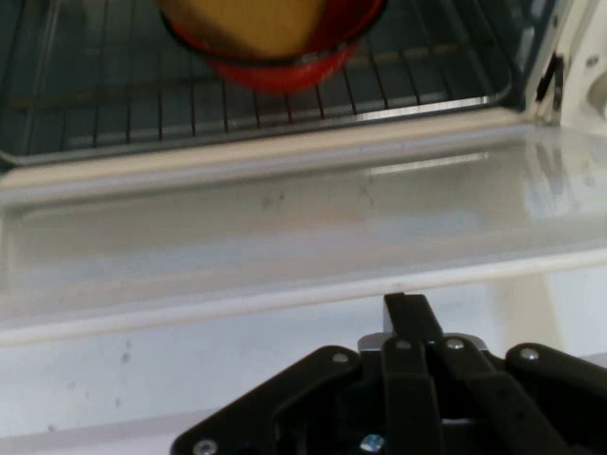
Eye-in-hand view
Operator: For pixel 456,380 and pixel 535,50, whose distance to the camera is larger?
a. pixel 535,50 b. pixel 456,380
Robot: a
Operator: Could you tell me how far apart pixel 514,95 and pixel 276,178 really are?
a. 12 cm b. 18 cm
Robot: b
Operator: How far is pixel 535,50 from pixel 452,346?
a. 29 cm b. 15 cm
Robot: a
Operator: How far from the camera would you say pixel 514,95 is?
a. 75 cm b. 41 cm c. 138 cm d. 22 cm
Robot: b
